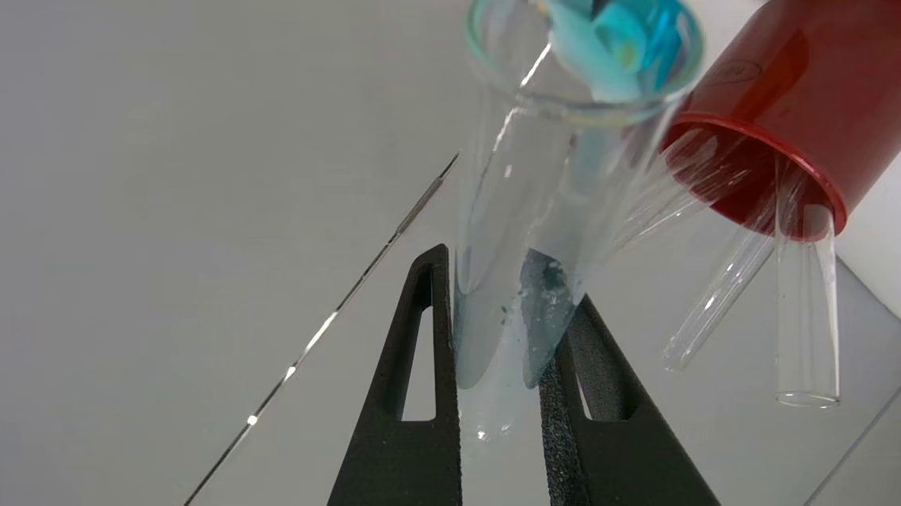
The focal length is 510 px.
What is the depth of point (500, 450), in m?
0.39
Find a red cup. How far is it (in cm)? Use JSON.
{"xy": [822, 84], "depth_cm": 17.9}
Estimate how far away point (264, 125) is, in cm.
31.2
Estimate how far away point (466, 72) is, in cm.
32.9
